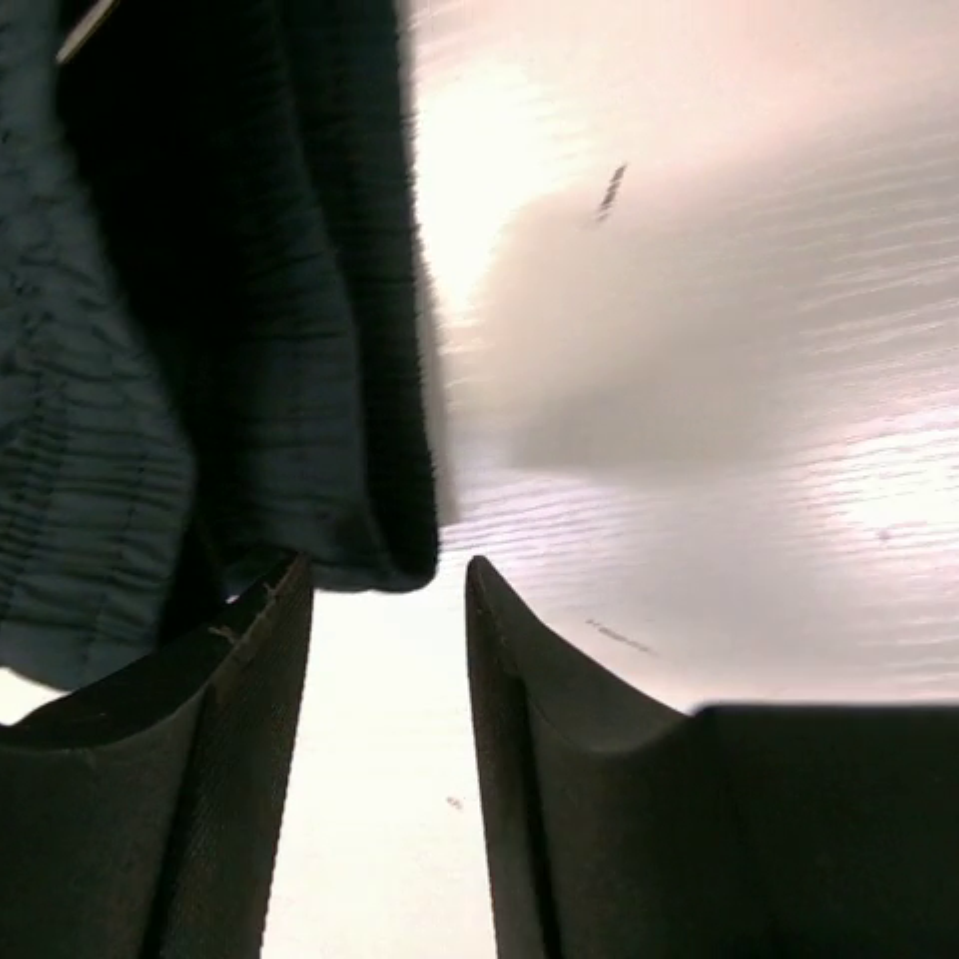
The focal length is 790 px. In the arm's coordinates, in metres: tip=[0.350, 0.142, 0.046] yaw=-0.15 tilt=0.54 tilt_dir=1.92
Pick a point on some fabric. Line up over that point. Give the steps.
Fabric: at (90, 338)
Where the gripper would land: (435, 498)
Gap right in the image ≈ -0.066 m
Gap up in the image ≈ 0.039 m
Image right, in the arm's axes = (cos(yaw), sin(yaw)) = (cos(-0.15), sin(-0.15)) = (0.989, -0.149)
Image up, in the arm's axes = (-sin(yaw), cos(yaw)) = (0.149, 0.989)
Move = gap right · image right + gap up · image up = -0.066 · (0.989, -0.149) + 0.039 · (0.149, 0.989) = (-0.059, 0.048) m
Goal = tip + move = (0.350, 0.142) + (-0.059, 0.048) = (0.291, 0.190) m
Length of the move = √((-0.059)² + 0.048²) = 0.076 m
Lined up to begin with (within 0.02 m)? 0.076 ≥ 0.02, so no
